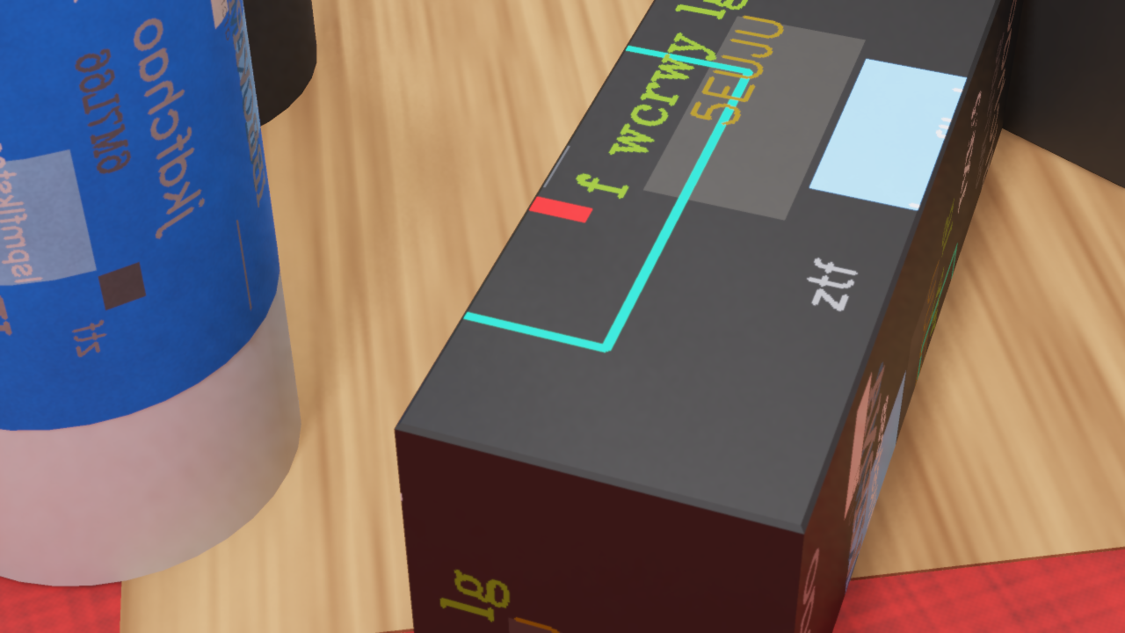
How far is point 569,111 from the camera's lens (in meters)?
0.47

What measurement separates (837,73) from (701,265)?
0.06 metres

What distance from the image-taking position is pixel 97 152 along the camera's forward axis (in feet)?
0.99

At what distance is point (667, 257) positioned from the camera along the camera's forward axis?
0.33m

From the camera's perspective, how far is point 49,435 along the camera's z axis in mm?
334

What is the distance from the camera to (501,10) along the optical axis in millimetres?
501

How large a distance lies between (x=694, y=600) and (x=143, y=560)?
0.11 metres

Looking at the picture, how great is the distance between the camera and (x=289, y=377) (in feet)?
1.23

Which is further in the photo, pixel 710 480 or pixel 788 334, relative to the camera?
pixel 788 334

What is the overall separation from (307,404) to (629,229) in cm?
9.4

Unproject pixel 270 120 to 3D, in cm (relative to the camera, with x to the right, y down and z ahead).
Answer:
(-6.9, -4.6, 46.6)

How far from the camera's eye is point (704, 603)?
299mm

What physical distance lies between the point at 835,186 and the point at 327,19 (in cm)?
19.8

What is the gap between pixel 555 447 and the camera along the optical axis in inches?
11.56

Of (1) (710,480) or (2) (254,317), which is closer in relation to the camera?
(1) (710,480)

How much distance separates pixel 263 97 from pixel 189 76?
6.08 inches

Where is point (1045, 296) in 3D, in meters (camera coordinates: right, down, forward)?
(0.102, -0.004, 0.416)

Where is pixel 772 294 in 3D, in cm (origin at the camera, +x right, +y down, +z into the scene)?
(3.4, -0.4, 31.9)

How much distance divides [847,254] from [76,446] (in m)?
0.13

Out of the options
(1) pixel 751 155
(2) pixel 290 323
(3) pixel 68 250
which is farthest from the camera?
(2) pixel 290 323

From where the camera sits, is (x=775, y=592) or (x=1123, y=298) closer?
(x=775, y=592)

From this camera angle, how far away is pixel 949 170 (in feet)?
1.19

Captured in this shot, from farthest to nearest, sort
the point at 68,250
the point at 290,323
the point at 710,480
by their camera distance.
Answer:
the point at 290,323 > the point at 68,250 > the point at 710,480
